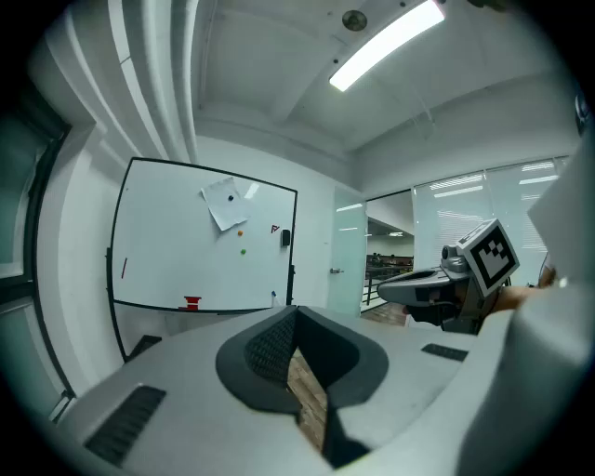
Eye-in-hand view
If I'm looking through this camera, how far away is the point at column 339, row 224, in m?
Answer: 2.271 m
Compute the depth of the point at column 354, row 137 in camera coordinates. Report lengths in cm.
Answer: 239.7 cm
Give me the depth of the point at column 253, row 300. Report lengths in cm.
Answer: 87.7 cm
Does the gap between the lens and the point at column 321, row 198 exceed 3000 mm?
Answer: No
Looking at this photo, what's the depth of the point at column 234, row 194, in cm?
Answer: 84.1 cm
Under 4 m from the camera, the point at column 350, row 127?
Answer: Yes
